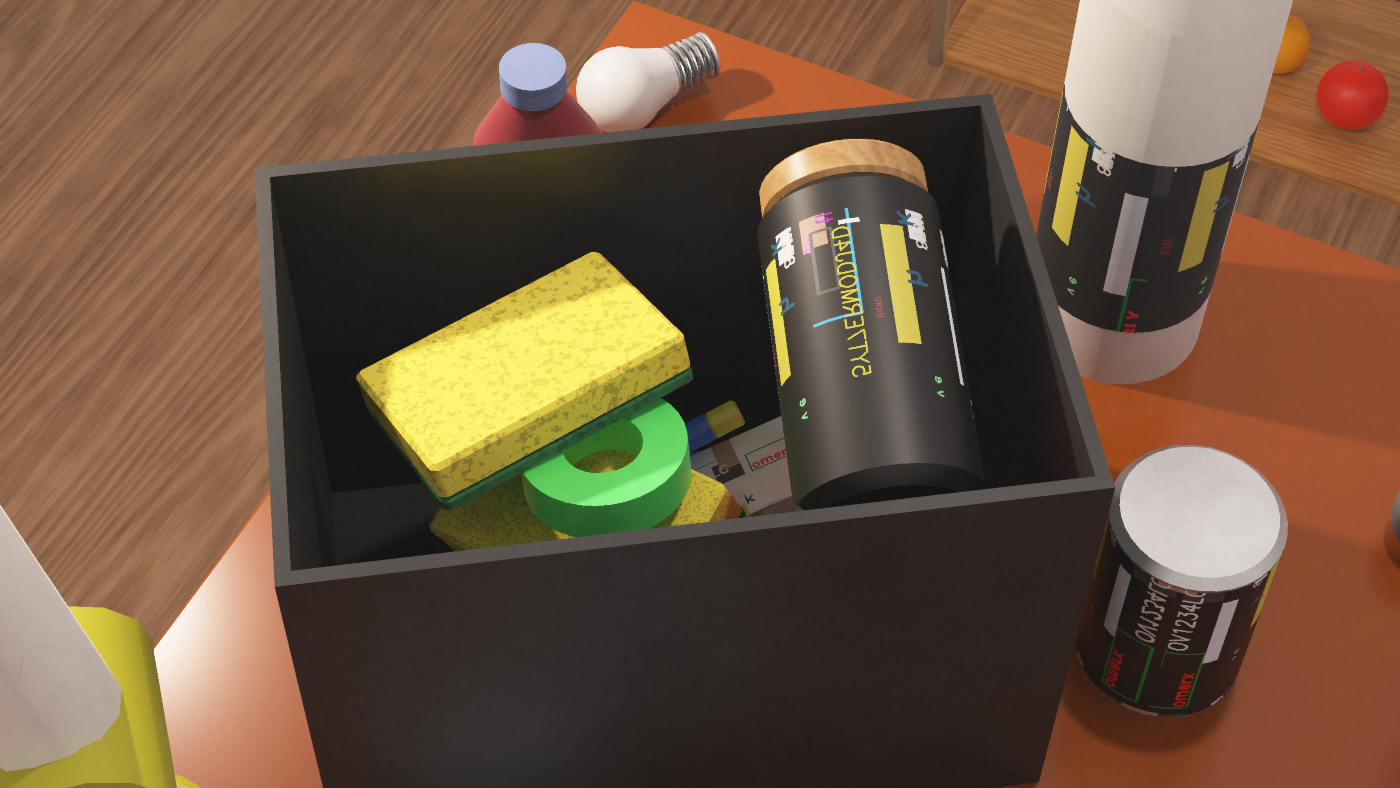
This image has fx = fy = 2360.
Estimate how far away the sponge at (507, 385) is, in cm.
92.8
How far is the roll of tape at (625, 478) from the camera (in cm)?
91.2
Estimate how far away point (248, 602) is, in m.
1.074
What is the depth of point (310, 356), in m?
1.027
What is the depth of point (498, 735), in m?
0.922
